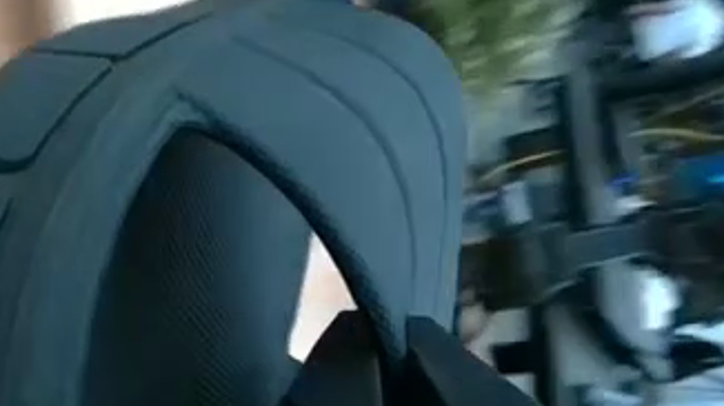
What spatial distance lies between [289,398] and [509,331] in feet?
3.708

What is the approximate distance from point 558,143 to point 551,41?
0.548 meters

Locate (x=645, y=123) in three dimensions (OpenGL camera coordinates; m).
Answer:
(0.494, 0.139, -1.285)

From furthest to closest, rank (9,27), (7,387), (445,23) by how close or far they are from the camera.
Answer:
(445,23) → (9,27) → (7,387)

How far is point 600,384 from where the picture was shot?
1256 mm

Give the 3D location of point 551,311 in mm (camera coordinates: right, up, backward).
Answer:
(306, -177, -1178)

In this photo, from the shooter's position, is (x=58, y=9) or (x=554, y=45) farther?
(x=554, y=45)

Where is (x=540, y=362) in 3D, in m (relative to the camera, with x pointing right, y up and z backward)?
(0.281, -0.253, -1.146)

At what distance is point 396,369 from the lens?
0.294ft

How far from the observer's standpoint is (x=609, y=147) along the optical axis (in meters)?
1.252

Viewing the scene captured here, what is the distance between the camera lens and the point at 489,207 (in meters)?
1.005

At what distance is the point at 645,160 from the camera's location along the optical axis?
1.270 m

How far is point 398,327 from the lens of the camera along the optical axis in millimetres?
95

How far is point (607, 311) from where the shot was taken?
1.228 metres

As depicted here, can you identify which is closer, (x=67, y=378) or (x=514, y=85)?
(x=67, y=378)

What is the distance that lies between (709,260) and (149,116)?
67.0cm

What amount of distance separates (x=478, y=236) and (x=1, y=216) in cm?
77.5

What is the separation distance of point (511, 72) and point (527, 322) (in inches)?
22.79

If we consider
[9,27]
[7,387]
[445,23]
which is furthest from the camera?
[445,23]

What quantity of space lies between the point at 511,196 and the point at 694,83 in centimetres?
42.2

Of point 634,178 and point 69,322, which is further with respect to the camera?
point 634,178

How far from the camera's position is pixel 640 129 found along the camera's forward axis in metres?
1.283

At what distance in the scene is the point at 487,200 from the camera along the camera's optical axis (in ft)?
3.299
